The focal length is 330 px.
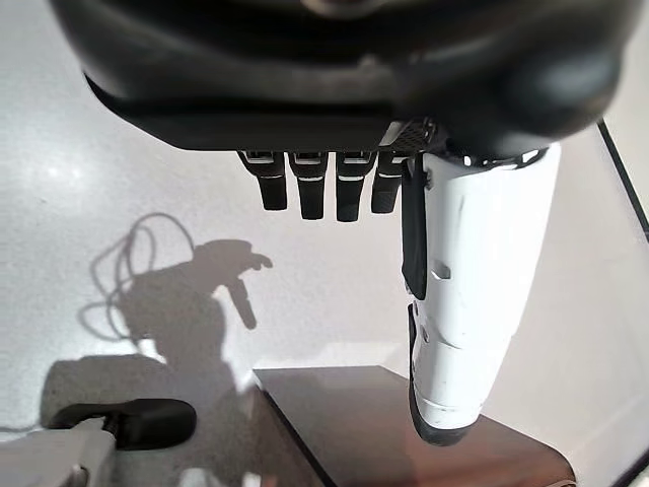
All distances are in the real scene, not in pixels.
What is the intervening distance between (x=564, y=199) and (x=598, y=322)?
405mm

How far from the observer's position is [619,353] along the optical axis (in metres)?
1.01

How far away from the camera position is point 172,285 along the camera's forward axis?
0.53 m

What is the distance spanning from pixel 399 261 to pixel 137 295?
50.5 cm

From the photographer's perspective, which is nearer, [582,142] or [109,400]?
[109,400]

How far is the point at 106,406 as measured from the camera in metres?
0.46

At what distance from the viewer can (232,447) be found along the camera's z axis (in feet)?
1.66

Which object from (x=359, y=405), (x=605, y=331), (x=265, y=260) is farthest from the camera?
(x=605, y=331)

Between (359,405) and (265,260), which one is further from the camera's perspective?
(265,260)

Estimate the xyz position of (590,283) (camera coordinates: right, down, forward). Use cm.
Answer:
(82.6, 14.2, 104.0)

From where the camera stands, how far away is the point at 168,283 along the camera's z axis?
0.53m

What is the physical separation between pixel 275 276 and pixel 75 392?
1.067 feet

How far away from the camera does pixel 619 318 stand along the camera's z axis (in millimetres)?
1060

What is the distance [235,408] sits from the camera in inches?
20.60

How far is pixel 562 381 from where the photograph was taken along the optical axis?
2.853 ft

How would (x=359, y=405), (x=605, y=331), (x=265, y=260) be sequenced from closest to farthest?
(x=359, y=405), (x=265, y=260), (x=605, y=331)

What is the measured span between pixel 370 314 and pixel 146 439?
41.7 centimetres

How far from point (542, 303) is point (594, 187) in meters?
0.62

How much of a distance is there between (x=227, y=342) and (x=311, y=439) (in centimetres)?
27.3

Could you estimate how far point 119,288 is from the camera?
0.50 meters

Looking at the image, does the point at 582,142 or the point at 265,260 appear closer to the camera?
the point at 265,260

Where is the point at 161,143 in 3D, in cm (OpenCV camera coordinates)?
(-30.6, -17.1, 58.7)

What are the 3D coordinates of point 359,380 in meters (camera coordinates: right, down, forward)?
(0.043, 0.227, 0.523)
